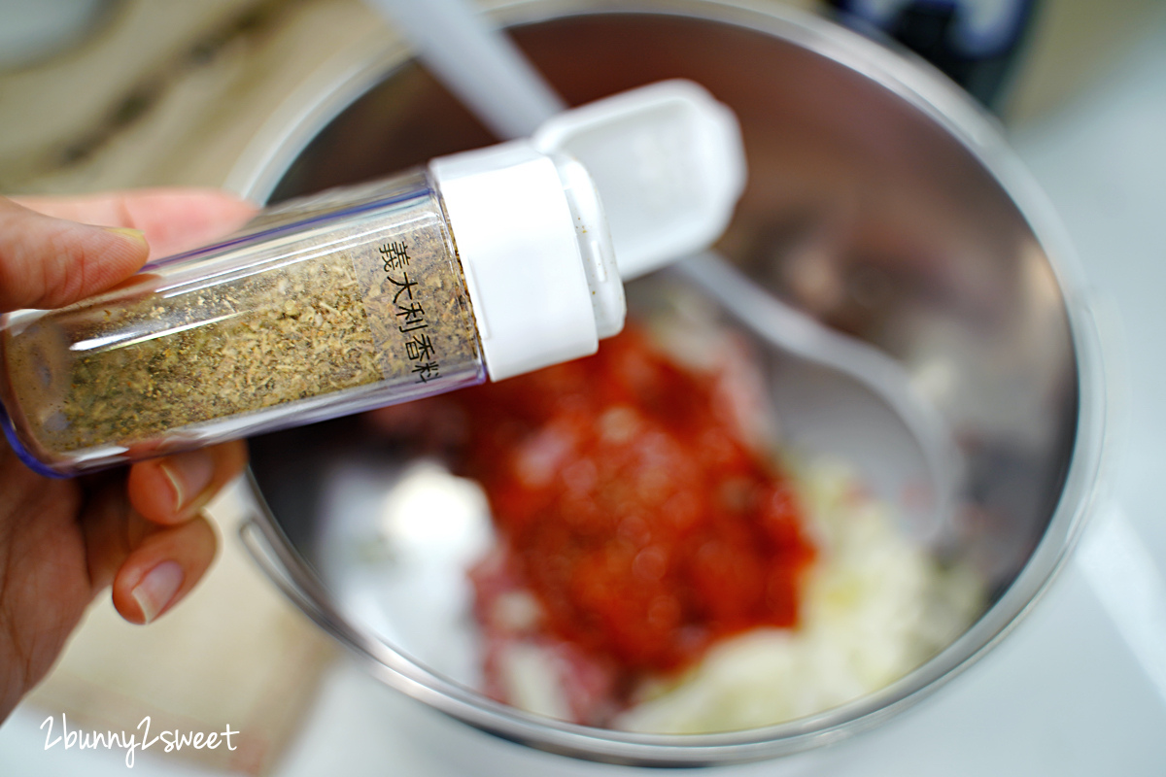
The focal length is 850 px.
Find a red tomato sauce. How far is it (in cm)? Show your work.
Position in the image: (634, 507)
Edges: (501, 381), (792, 625)
Span in the image = sqrt((792 - 501)^2 + (625 - 381)^2) = 380 px
Real span ≈ 11.4 cm
Distance = focal length * real span / span in the image = 850 * 11.4 / 380 = 25.5 cm
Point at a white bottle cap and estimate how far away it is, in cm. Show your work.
Position in the image: (530, 255)
Edges: (492, 146), (566, 360)
Span in the image = sqrt((566 - 492)^2 + (360 - 146)^2) = 226 px
Real span ≈ 3.8 cm
Distance = focal length * real span / span in the image = 850 * 3.8 / 226 = 14.3 cm
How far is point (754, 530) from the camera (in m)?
0.258
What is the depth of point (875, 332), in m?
0.279
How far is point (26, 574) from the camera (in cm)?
18.2
